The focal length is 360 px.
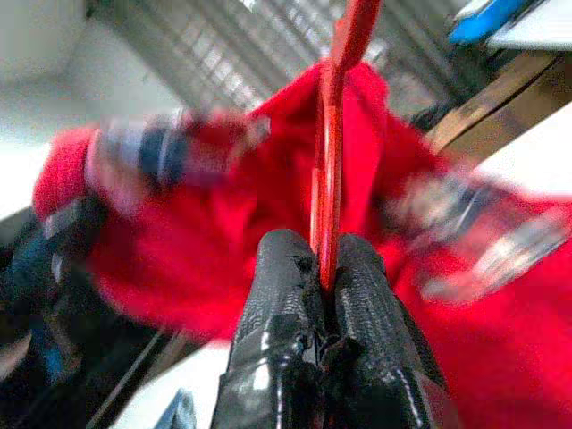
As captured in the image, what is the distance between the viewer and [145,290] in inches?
8.44

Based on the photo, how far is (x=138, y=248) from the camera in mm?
216

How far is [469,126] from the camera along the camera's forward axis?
1.130 meters

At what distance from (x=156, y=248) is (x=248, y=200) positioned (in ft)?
0.204

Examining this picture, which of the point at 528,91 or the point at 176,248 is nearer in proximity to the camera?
the point at 176,248

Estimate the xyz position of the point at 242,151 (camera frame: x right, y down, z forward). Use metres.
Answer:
(-0.025, -0.035, 0.211)

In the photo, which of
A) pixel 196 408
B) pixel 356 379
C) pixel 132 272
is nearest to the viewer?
pixel 356 379

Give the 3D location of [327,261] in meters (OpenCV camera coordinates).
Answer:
(0.009, 0.010, 0.072)

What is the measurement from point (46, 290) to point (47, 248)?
0.113 ft

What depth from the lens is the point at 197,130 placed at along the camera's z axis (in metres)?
0.195

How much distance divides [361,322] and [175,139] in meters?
0.157

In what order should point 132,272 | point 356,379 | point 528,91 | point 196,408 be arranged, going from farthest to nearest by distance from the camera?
point 528,91 → point 196,408 → point 132,272 → point 356,379

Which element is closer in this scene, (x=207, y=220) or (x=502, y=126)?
(x=207, y=220)

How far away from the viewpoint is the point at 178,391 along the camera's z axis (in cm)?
81.6

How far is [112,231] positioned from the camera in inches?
8.41

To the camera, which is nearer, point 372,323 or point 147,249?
point 372,323

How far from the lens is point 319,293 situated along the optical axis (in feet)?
0.222

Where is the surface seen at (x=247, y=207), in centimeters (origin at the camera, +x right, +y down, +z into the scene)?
(-2.4, -0.2, 22.4)

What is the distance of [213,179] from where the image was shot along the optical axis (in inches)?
8.17

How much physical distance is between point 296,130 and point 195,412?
0.624 m

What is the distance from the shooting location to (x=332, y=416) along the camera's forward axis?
6.0 cm

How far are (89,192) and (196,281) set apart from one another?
0.077m

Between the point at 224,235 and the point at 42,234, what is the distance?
0.094 m
